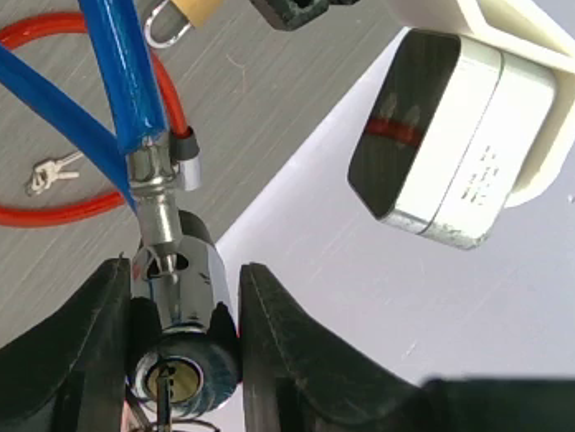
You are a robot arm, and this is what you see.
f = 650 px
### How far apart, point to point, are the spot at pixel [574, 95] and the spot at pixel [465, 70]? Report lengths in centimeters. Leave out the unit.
2.2

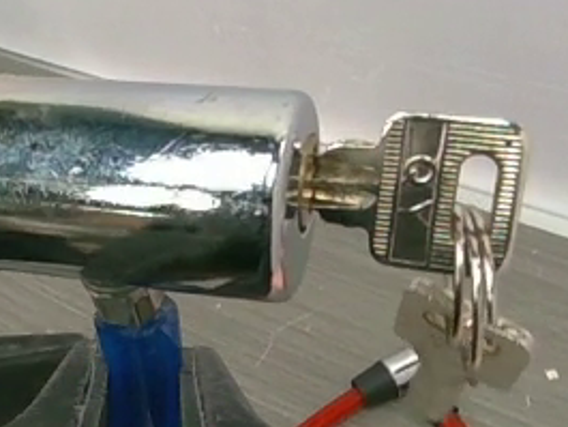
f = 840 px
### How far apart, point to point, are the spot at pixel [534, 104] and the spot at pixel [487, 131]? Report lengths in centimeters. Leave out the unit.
50.6

